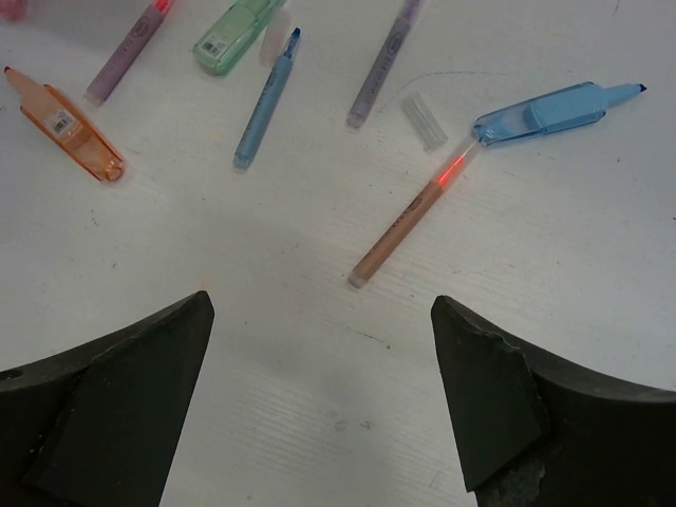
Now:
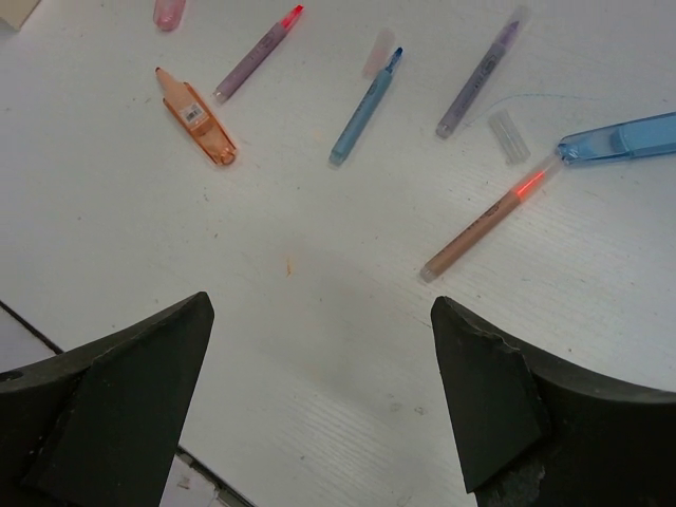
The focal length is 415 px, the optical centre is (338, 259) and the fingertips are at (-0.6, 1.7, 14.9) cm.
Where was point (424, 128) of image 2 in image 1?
[333, 118]
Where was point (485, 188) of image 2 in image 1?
[406, 179]
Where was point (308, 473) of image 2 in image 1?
out of view
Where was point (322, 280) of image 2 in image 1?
[244, 300]
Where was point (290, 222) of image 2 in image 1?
[199, 239]
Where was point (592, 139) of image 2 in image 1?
[506, 118]
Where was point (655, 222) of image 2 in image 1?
[572, 197]
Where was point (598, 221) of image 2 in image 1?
[520, 202]
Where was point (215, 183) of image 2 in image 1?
[104, 204]
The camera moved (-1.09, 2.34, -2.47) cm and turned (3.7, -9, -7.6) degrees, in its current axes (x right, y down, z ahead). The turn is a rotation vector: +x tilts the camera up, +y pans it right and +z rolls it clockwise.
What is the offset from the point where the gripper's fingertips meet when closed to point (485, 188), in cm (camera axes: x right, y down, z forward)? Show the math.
Match in image 1: (406, 179)
Lens distortion: small
Corrected for the turn = (406, 179) rotated by (-3.7, 9, 7.6) degrees = (483, 218)
Parallax in y = 218 - 188 = 30 px
Pixels from centre = 218 - 259 = -41 px
Depth = (focal length * move down - pixels from centre * move ahead) / parallax = (415 * 2.34 - (-41) * (-2.47)) / 30 = (971.1 - 101.27) / 30 = 869.83 / 30 = 29.0 cm
Right of the camera = (x - centre x) * depth / focal length = (485 - 338) * 29.0 / 415 = 10.3 cm
Down from the camera = (y - centre y) * depth / focal length = (188 - 259) * 29.0 / 415 = -5.0 cm
Offset = (right, down, depth) - fingertips = (10.3, -5.0, 29.0) - (-0.6, 1.7, 14.9) = (10.9, -6.7, 14.1) cm
Between the fingers? no
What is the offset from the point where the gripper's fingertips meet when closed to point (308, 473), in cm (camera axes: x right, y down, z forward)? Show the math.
Match in image 1: out of view, so can't triangulate
Depth by eye: about 26.3 cm
Right of the camera = (x - centre x) * depth / focal length = (308 - 338) * 26.3 / 415 = -1.9 cm
Down from the camera = (y - centre y) * depth / focal length = (473 - 259) * 26.3 / 415 = 13.6 cm
Offset = (right, down, depth) - fingertips = (-1.9, 13.6, 26.3) - (-0.6, 1.7, 14.9) = (-1.3, 11.9, 11.4) cm
Between the fingers? no
